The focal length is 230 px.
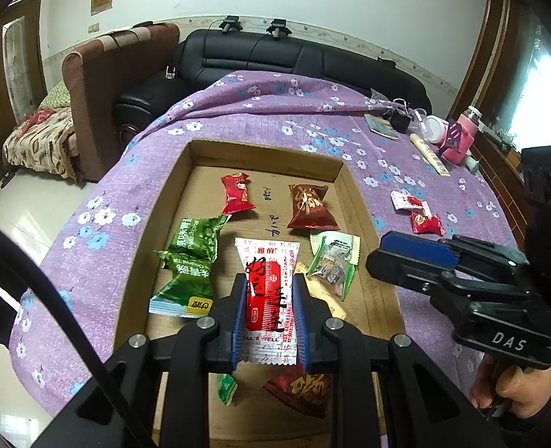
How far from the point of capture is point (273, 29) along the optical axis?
43.06 inches

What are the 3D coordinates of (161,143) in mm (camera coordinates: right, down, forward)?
(-165, -118, 286)

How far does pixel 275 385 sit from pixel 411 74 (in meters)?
1.994

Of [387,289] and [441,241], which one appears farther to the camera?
[387,289]

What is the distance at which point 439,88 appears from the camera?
1237 mm

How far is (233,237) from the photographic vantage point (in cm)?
21.1

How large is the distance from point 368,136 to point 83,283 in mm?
539

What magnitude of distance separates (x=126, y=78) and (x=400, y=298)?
1530 millimetres

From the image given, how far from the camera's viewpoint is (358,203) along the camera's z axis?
0.242 m

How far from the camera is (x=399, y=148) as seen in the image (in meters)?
0.442

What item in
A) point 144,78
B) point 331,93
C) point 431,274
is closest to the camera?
point 431,274

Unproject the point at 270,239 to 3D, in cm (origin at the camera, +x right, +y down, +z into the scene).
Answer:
(-0.5, 1.5, 21.9)

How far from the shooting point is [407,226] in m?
0.282

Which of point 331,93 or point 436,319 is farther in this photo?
point 331,93

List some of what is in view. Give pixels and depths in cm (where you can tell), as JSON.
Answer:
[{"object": "white-and-red sachet", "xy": [268, 272], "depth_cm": 11.7}, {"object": "pink bottle cover", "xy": [464, 140]}, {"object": "cardboard tray", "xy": [359, 217], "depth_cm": 23.8}]

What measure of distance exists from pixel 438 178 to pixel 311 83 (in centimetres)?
41.7

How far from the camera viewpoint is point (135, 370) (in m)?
0.049

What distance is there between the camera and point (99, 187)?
21.9 cm
